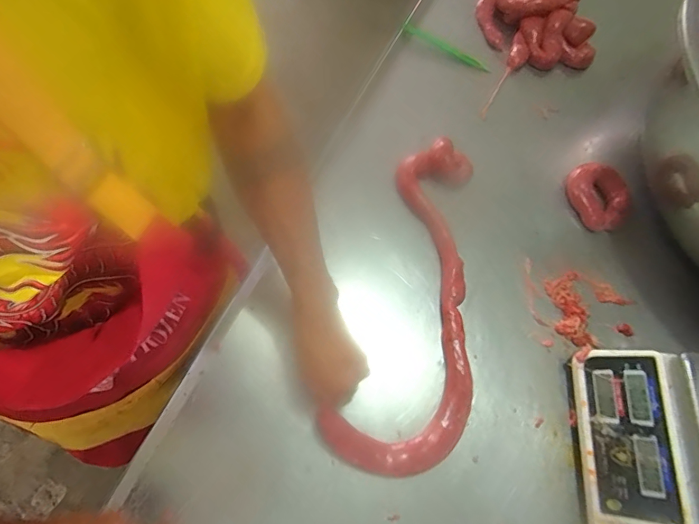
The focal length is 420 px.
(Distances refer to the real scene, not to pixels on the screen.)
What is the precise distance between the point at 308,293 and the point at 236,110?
0.652 feet

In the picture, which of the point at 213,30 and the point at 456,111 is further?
the point at 456,111

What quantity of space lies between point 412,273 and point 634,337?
332 millimetres

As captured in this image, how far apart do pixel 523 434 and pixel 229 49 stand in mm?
561

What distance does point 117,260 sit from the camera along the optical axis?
34.4 cm

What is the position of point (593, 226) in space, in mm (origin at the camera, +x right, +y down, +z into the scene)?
(382, -55, 692)

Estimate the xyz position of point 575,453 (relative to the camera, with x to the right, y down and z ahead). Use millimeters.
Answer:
(289, 247, 562)

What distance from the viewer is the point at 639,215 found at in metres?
0.777

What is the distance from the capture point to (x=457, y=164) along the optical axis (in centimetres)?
69.7

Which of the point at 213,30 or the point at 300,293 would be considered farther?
the point at 300,293

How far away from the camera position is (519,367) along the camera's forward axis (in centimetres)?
59.9

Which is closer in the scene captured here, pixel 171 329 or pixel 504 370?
pixel 171 329

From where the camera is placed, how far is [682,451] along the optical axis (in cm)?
49.9

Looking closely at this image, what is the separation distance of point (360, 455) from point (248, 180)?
0.353 m

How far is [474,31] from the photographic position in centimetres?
96.0

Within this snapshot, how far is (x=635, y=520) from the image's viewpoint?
19.39 inches

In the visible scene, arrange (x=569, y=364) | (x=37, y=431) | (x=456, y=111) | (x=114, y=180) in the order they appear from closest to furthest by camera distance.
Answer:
1. (x=114, y=180)
2. (x=37, y=431)
3. (x=569, y=364)
4. (x=456, y=111)

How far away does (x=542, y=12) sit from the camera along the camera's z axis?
0.831 m

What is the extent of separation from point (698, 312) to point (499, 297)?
346mm

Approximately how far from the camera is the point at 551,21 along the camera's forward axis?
82.3cm

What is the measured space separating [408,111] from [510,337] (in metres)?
0.668

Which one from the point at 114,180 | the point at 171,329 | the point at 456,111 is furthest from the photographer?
the point at 456,111

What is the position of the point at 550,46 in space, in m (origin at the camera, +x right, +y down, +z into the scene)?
(0.391, -0.423, 0.852)
